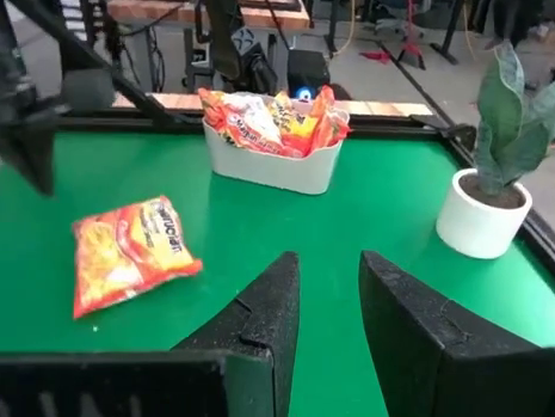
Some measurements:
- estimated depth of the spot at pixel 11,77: 34.8 centimetres
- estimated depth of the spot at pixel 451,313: 7.0 centimetres
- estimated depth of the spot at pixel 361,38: 444.5 centimetres
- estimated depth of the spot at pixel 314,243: 47.7 centimetres
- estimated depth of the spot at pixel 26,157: 39.5 centimetres
